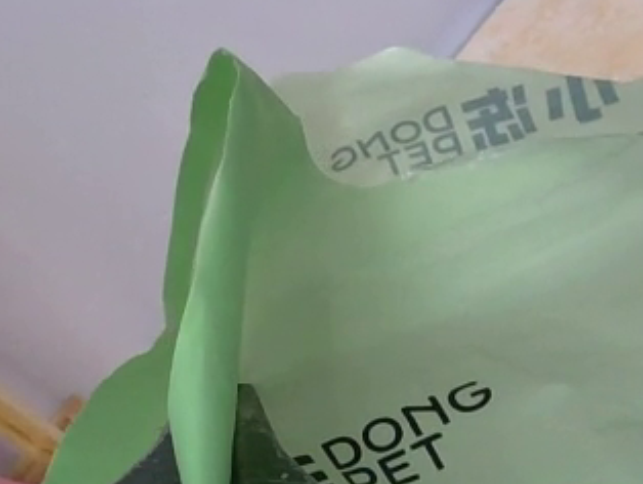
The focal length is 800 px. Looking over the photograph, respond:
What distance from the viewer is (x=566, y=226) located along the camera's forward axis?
174 mm

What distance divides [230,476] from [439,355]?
72mm

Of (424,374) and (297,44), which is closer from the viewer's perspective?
(424,374)

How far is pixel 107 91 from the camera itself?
57.6 cm

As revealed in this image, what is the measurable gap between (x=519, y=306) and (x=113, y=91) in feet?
1.54

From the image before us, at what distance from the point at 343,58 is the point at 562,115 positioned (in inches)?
20.15

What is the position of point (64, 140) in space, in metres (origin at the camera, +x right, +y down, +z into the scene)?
(-0.185, -0.073, 0.564)

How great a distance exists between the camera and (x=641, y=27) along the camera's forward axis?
0.59 metres

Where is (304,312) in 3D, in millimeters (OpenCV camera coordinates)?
(-4, 14, 157)

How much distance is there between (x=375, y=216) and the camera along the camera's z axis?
164 mm

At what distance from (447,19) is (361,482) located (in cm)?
64.6

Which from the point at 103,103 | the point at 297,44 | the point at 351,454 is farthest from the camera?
the point at 297,44

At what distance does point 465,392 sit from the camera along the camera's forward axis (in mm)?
158

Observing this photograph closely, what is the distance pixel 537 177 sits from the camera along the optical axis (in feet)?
0.58

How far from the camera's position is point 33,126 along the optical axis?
54.9cm

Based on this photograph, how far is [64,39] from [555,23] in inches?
14.72

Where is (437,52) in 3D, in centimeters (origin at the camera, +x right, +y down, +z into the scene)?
(10.0, -16.6, 74.1)

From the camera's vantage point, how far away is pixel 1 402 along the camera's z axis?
1.398ft

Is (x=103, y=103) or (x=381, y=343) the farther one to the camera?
(x=103, y=103)

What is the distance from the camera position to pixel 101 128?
578 mm

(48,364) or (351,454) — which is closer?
(351,454)

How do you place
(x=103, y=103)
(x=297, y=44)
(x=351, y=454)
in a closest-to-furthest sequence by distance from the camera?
(x=351, y=454), (x=103, y=103), (x=297, y=44)

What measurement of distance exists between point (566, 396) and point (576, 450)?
0.01 m
